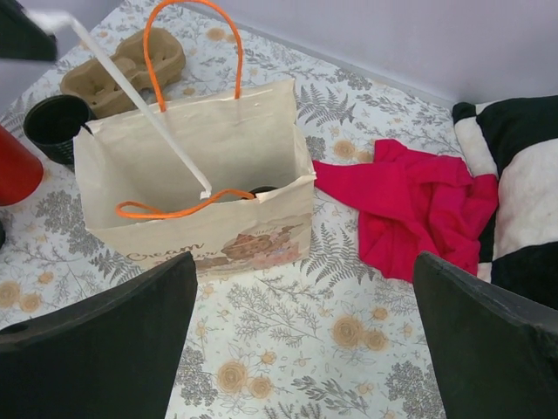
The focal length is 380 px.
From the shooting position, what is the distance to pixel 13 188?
62.5 centimetres

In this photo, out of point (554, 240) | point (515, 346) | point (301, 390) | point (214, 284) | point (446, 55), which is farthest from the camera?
point (446, 55)

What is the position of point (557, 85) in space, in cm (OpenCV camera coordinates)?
(46.8, -20.9, 59.7)

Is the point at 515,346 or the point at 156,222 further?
the point at 156,222

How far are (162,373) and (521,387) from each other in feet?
0.317

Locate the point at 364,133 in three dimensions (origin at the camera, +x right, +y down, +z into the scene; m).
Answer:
(0.159, -0.139, 0.687)

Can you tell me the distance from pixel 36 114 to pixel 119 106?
139 millimetres

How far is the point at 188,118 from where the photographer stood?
0.405 metres

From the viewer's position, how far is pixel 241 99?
396mm

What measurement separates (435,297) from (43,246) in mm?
648

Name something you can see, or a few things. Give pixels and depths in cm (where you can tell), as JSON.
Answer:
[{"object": "tan paper bag", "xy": [255, 140], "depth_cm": 46.5}, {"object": "thin white straw", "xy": [154, 119]}]

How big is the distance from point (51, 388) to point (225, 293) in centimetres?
51.1

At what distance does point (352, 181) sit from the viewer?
2.034 ft

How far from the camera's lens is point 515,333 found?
72 millimetres

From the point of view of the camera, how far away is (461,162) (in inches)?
23.06

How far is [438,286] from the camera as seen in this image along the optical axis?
0.117 metres

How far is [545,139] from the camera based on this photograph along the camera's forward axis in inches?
19.28

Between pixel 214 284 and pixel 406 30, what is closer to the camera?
pixel 214 284
